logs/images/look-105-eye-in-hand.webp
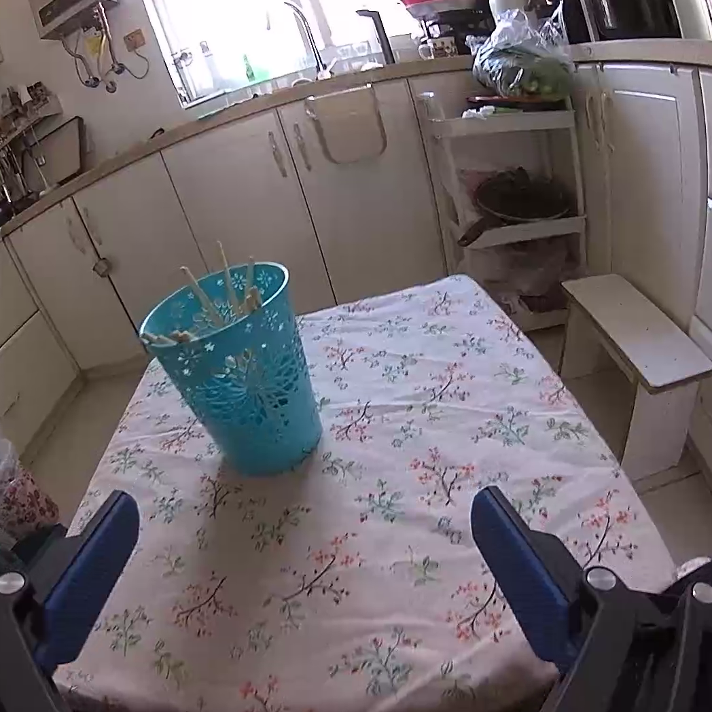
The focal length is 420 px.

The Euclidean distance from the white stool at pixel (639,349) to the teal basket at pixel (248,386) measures 66.3 centimeters.
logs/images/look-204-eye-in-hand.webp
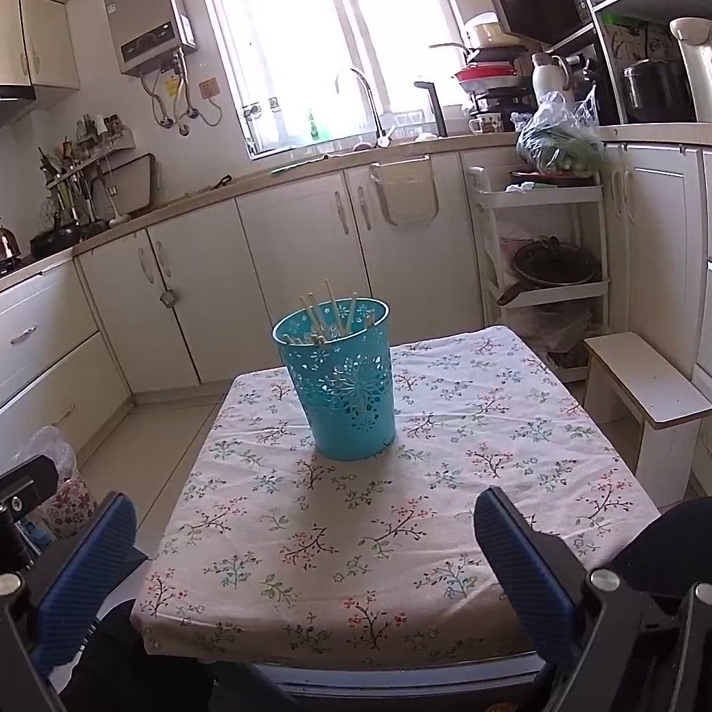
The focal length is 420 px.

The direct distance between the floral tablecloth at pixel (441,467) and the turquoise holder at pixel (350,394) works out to 12.7 centimeters.
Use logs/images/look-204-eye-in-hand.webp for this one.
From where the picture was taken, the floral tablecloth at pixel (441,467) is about 42.5 centimeters away.
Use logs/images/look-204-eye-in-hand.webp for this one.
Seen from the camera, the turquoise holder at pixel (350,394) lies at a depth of 43.1 centimeters.
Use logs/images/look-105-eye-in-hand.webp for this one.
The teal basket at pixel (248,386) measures 11.0 centimeters across.
